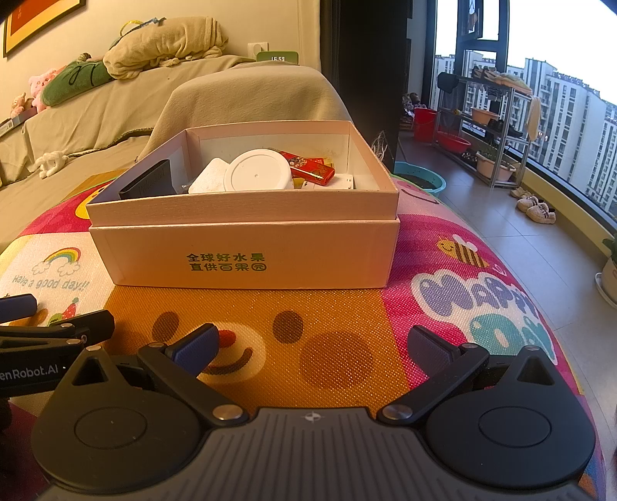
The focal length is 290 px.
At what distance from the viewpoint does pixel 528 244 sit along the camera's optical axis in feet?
3.910

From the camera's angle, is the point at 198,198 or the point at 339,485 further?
the point at 198,198

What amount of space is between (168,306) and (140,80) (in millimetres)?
1067

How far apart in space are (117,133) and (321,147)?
100.3 cm

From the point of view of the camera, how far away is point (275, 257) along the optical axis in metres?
0.164

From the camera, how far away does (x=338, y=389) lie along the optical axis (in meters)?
0.130

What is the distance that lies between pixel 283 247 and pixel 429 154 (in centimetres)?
241.7

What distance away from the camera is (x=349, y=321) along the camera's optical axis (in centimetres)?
16.3

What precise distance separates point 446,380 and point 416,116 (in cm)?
293.8

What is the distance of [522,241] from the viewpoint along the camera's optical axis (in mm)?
1214

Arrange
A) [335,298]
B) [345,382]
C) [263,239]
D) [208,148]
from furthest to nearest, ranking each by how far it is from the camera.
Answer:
[208,148]
[335,298]
[263,239]
[345,382]

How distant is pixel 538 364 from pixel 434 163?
7.392ft

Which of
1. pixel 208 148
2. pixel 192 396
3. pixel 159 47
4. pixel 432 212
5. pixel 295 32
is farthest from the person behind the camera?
pixel 295 32

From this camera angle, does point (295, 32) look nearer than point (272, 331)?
No

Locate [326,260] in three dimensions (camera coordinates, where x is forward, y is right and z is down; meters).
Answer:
(0.166, 0.008, 0.000)

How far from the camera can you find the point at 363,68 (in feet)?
2.415

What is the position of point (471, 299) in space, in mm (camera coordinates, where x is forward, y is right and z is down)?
(175, 109, 27)

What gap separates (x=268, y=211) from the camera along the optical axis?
0.148m

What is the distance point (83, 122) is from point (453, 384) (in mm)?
1344

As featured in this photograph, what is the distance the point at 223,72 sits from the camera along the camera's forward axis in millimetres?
403

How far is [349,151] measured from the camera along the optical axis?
0.306m

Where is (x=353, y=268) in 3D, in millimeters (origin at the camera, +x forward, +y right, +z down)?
(170, 24, 5)
